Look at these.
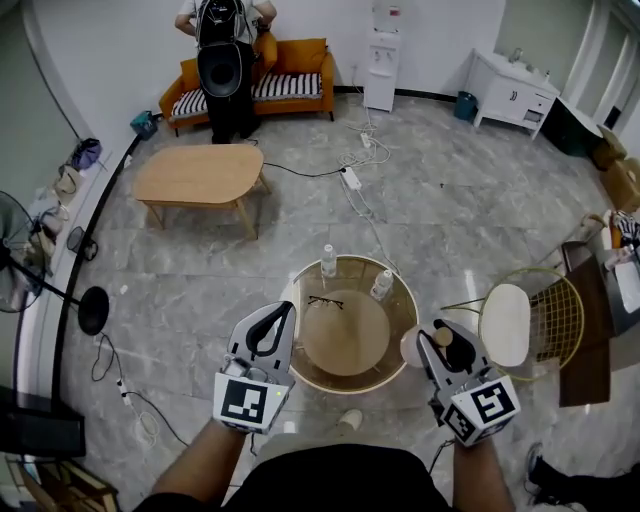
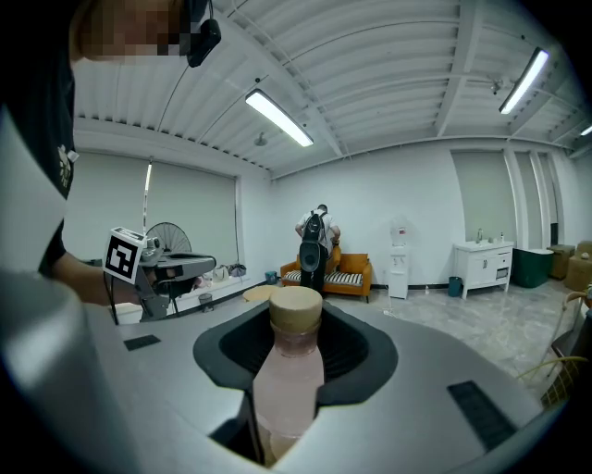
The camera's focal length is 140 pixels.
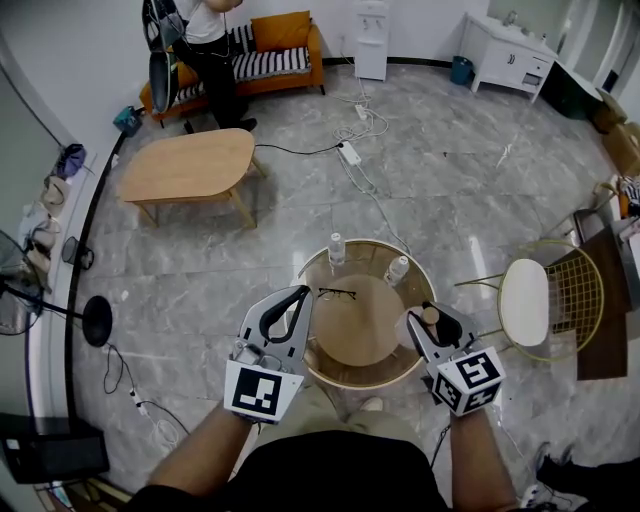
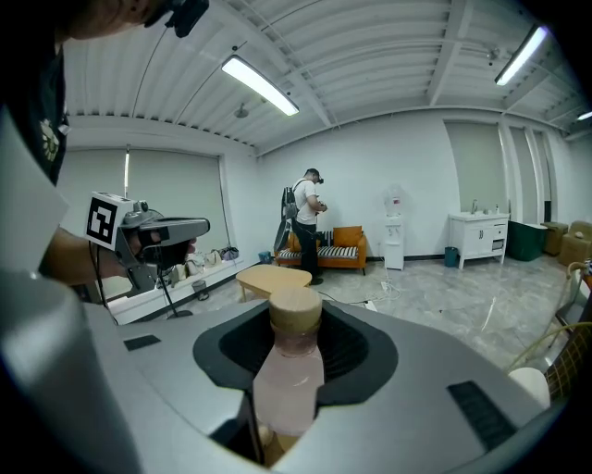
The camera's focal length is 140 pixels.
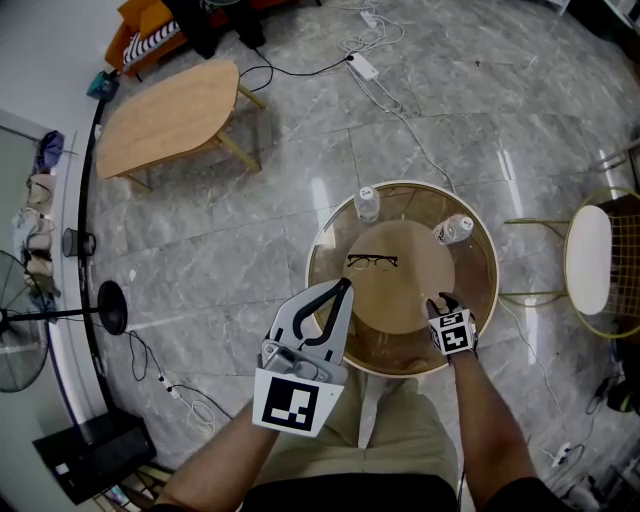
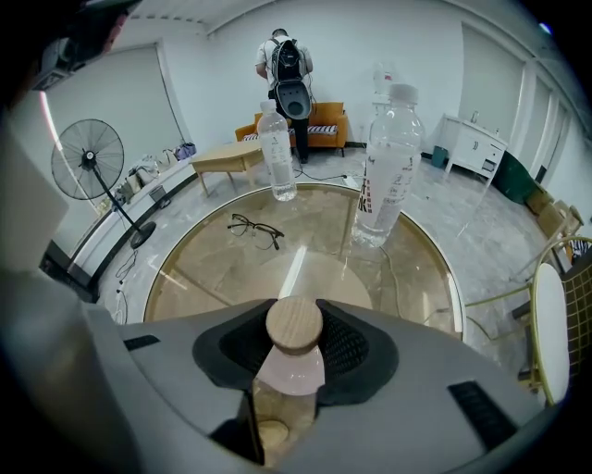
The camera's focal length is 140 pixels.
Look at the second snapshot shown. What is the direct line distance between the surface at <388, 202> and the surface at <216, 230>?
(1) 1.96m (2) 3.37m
2
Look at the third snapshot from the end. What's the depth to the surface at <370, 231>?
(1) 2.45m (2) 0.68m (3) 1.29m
1
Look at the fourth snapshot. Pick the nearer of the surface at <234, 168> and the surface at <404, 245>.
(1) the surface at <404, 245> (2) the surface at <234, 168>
1
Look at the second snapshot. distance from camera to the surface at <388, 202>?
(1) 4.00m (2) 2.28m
2
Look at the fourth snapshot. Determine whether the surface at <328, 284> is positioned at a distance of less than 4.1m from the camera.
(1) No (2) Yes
2
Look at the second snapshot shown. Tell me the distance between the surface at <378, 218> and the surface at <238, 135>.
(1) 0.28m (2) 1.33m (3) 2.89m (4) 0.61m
3
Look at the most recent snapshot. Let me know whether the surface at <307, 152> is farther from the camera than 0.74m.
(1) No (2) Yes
2
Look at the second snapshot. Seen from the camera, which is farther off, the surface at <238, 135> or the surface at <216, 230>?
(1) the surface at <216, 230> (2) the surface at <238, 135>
1
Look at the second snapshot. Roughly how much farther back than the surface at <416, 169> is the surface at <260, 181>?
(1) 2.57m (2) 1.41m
2
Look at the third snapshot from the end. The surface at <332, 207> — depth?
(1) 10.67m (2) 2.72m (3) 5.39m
2
